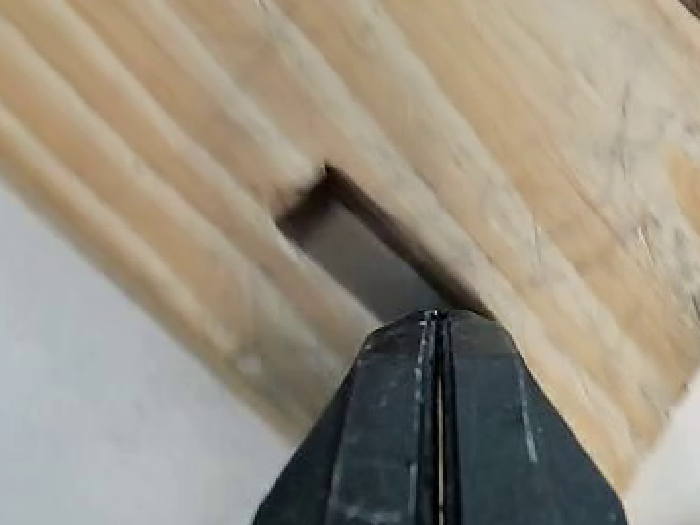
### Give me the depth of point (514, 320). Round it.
4 inches, roughly.

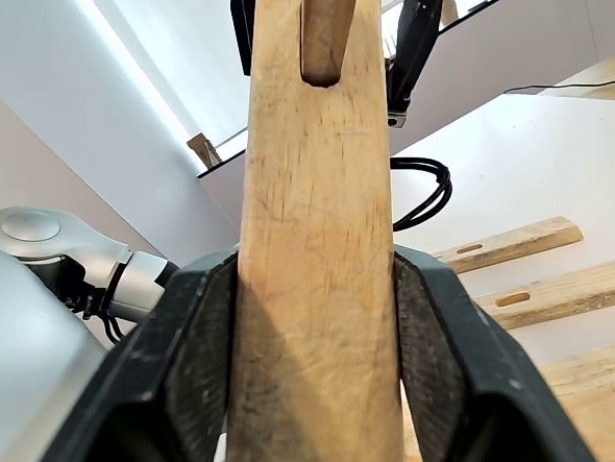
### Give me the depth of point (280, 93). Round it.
4 inches, roughly.

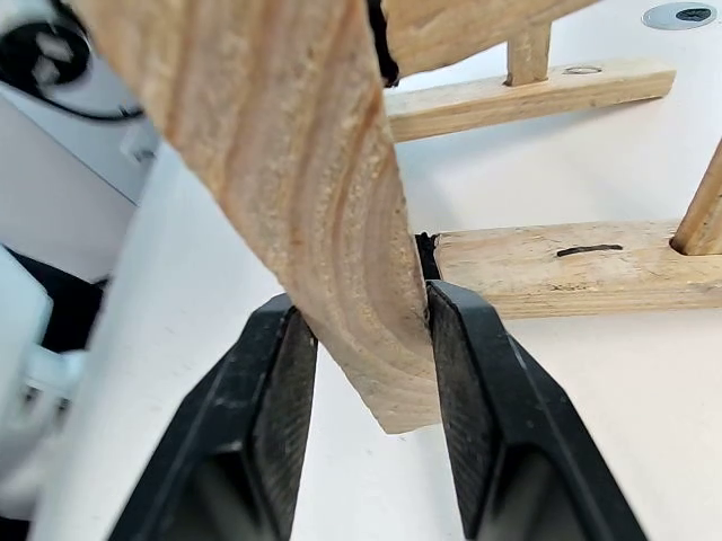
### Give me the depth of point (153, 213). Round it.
13 inches, roughly.

